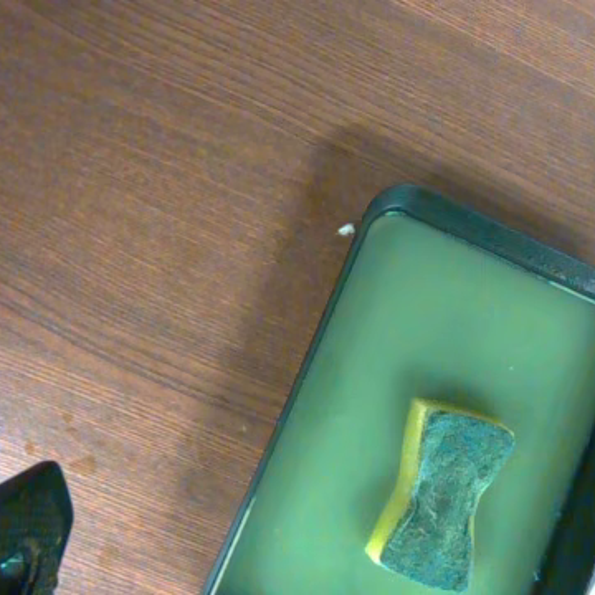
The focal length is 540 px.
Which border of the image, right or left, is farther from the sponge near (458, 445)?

left

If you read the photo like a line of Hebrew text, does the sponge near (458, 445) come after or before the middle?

before

